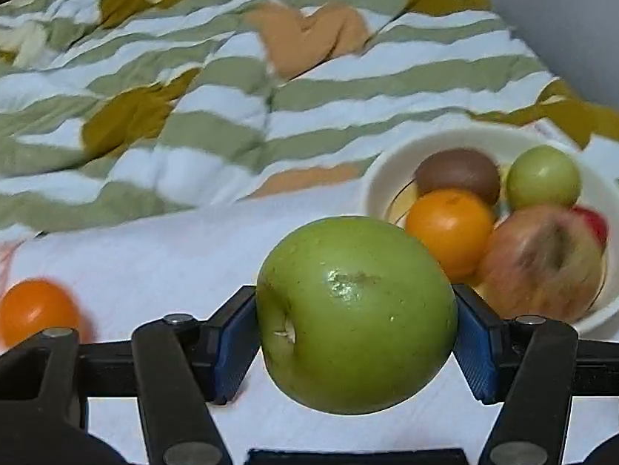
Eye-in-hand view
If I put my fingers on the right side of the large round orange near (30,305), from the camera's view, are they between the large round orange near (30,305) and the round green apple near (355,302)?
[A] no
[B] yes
[B]
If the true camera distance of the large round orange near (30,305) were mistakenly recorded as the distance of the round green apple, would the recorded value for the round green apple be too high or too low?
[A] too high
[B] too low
[A]
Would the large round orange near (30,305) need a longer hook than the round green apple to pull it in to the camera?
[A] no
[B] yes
[B]
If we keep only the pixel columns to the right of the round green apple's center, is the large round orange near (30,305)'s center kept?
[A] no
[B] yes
[A]
